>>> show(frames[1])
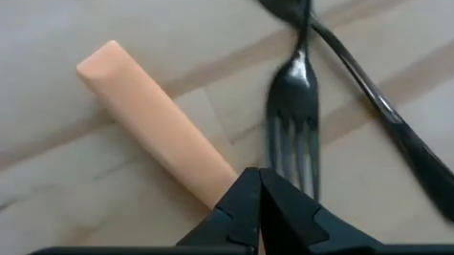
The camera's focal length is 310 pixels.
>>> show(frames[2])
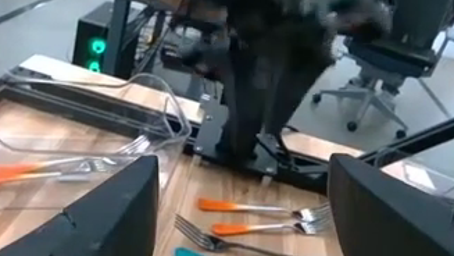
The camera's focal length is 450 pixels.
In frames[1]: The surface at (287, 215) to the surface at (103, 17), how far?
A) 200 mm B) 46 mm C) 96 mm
C
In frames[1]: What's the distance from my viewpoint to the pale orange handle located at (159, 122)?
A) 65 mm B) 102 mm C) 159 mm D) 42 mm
B
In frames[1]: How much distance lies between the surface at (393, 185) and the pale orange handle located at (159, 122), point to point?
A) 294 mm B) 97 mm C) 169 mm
B
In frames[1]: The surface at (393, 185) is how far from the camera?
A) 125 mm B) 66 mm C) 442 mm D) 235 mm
A
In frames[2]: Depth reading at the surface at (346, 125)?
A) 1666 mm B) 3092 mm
B
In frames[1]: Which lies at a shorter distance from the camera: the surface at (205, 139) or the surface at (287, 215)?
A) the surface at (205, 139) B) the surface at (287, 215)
B
